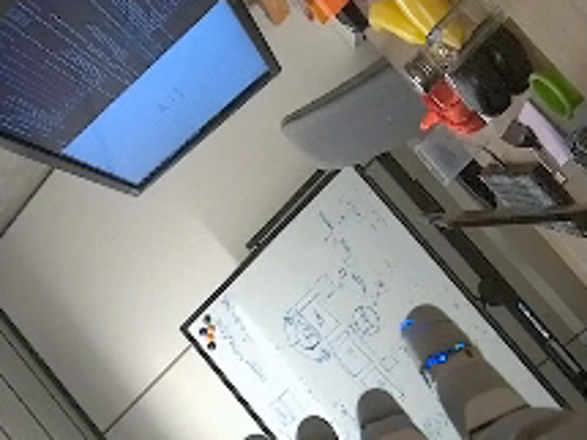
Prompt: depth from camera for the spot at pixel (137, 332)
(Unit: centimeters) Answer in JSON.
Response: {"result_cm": 237.6}

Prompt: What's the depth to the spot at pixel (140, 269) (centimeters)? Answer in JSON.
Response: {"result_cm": 237.9}

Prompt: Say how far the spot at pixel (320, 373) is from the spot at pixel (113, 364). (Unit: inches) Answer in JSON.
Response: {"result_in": 36.2}

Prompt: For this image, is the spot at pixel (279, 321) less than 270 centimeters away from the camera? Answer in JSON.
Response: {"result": true}

